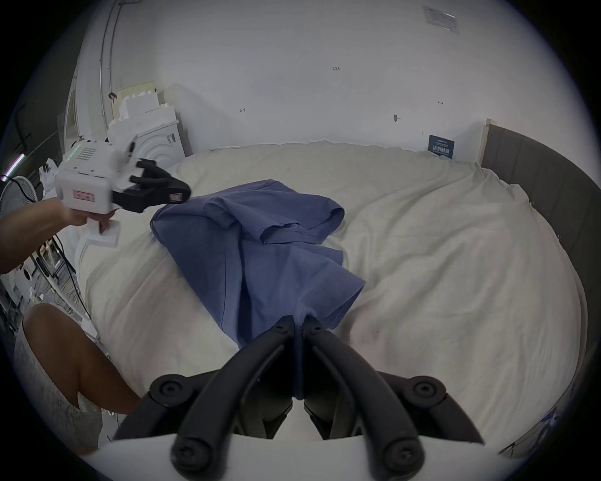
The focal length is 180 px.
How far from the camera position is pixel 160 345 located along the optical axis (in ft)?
0.48

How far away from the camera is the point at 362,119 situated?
824mm

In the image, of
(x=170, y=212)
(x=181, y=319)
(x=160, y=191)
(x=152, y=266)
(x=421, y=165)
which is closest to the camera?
(x=181, y=319)

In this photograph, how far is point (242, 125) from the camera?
1.04m

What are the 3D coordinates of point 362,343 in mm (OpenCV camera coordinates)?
(60, 101, 147)

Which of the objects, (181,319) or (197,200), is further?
(197,200)

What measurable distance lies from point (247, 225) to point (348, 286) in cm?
14.4

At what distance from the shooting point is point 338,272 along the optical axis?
0.15 meters

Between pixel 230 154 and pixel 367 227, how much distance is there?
839 millimetres

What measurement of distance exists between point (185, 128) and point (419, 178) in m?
1.74

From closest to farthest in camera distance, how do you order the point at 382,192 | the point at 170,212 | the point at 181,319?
1. the point at 181,319
2. the point at 170,212
3. the point at 382,192

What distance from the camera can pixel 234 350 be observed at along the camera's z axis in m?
0.15

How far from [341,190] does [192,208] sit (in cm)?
29.9

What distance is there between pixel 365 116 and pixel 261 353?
1123mm

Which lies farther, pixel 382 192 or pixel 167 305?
pixel 382 192

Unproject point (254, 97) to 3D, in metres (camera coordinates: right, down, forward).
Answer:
(-0.303, -0.936, 0.888)

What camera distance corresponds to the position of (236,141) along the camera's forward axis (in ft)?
3.72

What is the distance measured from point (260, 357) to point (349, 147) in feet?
2.87

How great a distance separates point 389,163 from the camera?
20.83 inches

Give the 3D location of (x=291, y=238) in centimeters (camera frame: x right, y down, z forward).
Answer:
(-1.1, -0.3, 22.5)

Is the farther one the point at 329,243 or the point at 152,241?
the point at 152,241

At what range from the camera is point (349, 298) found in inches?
5.33

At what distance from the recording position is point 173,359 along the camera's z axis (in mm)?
136
